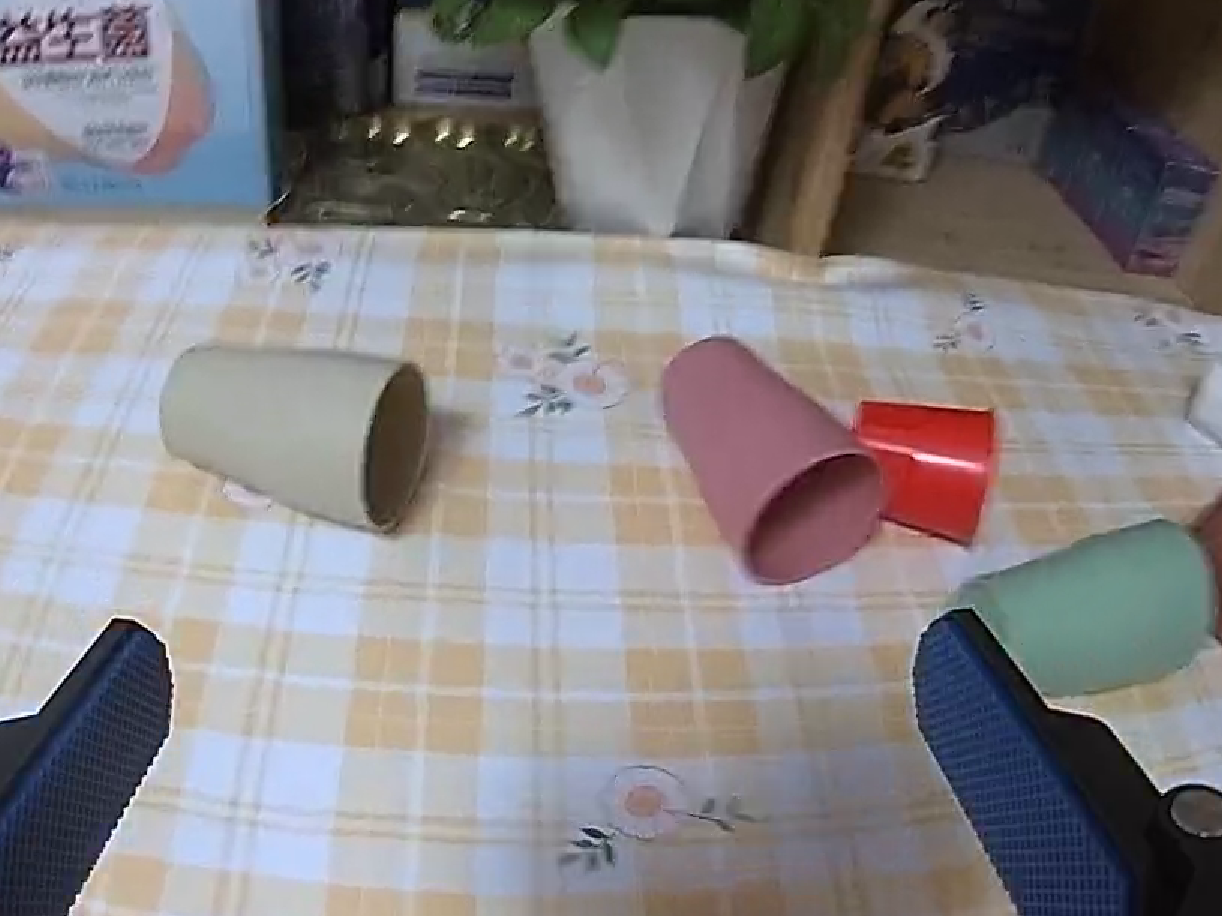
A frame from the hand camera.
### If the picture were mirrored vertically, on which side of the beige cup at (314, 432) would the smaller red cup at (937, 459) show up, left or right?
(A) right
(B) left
A

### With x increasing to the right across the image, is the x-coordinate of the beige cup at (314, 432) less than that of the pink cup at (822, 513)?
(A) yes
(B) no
A

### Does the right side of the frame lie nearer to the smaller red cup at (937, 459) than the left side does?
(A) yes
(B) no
A

